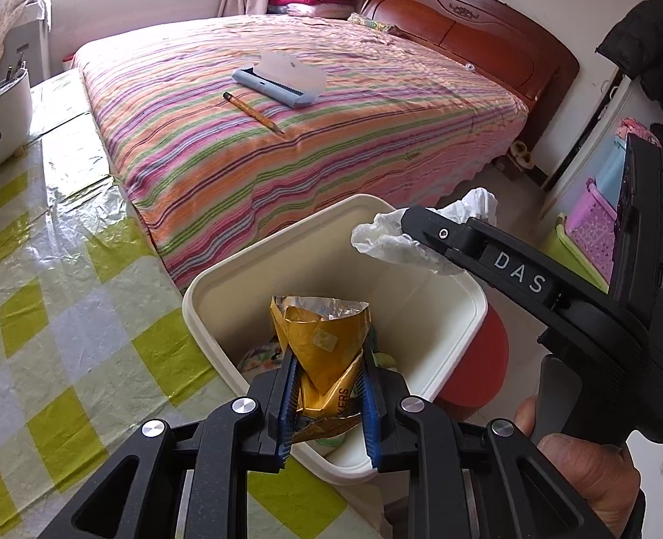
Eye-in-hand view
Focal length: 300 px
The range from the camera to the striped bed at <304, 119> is 15 in.
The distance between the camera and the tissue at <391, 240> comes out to 6 in.
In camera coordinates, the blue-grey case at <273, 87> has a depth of 15 in.
